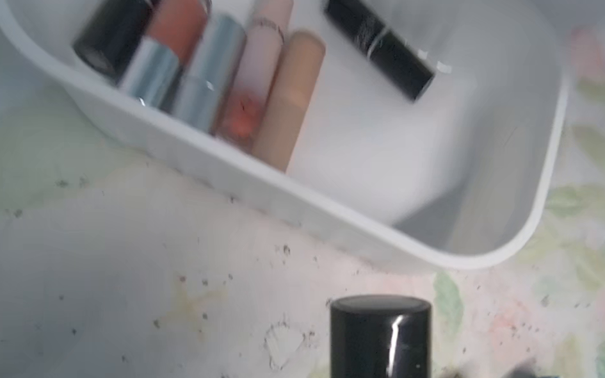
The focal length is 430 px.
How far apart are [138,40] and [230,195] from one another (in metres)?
0.084

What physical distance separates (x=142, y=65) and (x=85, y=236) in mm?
81

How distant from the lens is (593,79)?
31.9 centimetres

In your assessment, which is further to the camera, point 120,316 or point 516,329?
point 516,329

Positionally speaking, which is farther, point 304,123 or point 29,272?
point 304,123

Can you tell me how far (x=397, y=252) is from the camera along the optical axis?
0.185 metres

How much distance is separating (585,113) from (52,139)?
0.342 meters

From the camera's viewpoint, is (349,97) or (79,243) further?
(349,97)

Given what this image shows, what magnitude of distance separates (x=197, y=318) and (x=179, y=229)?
1.72 inches

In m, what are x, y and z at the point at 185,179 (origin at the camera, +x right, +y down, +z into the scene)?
(-0.058, -0.002, 0.243)

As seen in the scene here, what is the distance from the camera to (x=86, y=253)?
224mm

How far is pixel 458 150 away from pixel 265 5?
141 mm

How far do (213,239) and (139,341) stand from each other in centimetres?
5.6

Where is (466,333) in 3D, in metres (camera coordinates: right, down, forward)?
(0.096, 0.079, 0.231)

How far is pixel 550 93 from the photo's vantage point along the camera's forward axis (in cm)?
21.5

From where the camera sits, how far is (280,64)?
0.843ft

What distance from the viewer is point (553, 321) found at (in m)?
0.241

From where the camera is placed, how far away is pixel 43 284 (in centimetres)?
21.6

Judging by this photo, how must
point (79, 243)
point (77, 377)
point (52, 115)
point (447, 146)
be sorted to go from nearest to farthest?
point (77, 377) → point (79, 243) → point (52, 115) → point (447, 146)

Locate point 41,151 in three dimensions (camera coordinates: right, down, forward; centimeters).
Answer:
(-12.2, -1.4, 23.9)

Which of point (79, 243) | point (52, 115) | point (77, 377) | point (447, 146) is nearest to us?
point (77, 377)

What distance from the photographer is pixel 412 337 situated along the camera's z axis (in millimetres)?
69

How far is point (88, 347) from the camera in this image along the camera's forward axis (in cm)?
20.9
